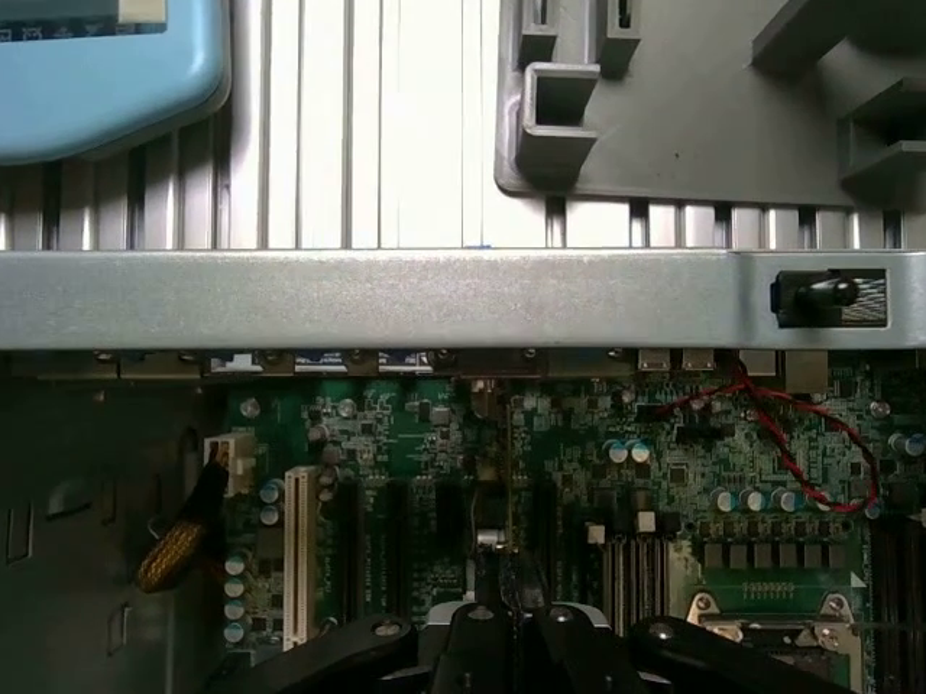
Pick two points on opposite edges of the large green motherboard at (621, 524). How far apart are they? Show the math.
True span ≈ 27.6 cm
Edge pixels: (227, 524), (873, 524)
Span in the image = 873 - 227 = 646 px
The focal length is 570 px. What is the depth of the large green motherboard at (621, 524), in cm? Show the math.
Distance = focal length · true span / span in the image = 570 · 27.6 / 646 = 24.4 cm
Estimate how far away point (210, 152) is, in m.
0.27
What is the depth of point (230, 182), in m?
0.27
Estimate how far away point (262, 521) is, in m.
0.24
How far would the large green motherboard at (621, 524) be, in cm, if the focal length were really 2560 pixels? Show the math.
Distance = focal length · true span / span in the image = 2560 · 27.6 / 646 = 109.4 cm
